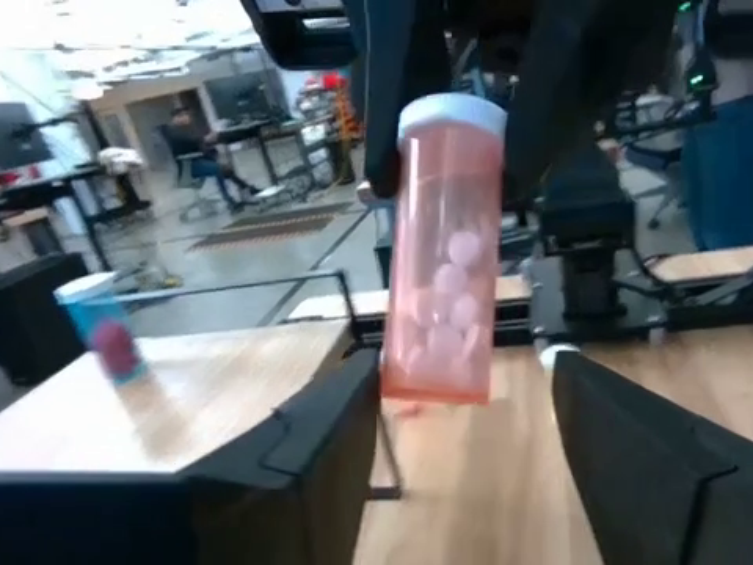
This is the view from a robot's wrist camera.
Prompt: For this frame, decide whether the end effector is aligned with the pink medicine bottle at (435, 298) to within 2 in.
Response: Yes.

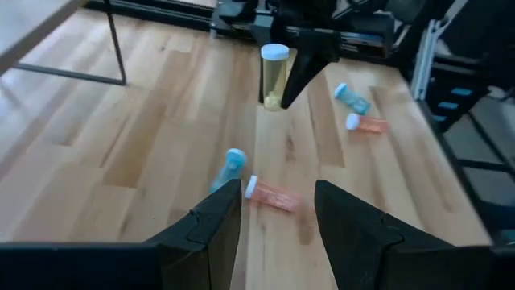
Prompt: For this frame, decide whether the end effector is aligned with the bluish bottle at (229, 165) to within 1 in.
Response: No.

